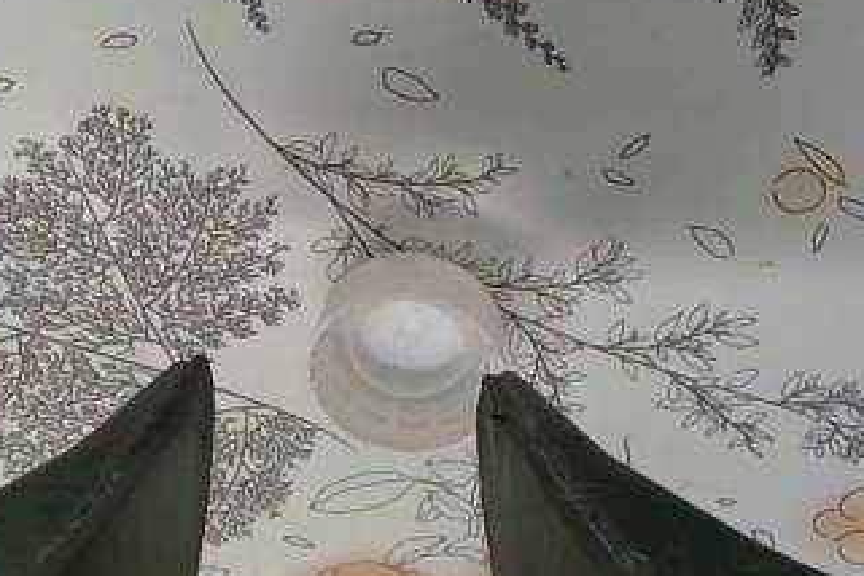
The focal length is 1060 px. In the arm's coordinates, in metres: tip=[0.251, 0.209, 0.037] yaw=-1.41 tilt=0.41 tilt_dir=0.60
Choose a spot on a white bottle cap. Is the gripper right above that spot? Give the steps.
White bottle cap: pixel (407, 343)
Where the gripper would land: (369, 314)
Gap right in the picture ≈ 0.005 m
Gap up in the picture ≈ -0.005 m
Picture right, in the arm's axes = (cos(yaw), sin(yaw)) = (cos(-1.41), sin(-1.41)) = (0.160, -0.987)
Picture up, in the arm's axes = (-sin(yaw), cos(yaw)) = (0.987, 0.160)
Move = gap right × picture right + gap up × picture up = 0.005 × (0.160, -0.987) + (-0.005) × (0.987, 0.160) = (-0.004, -0.006) m
New position = tip + move = (0.251, 0.209) + (-0.004, -0.006) = (0.247, 0.203) m
Length of the move = √((-0.004)² + (-0.006)²) = 0.007 m
Lined up (within 0.02 m)? 0.007 < 0.02, so yes
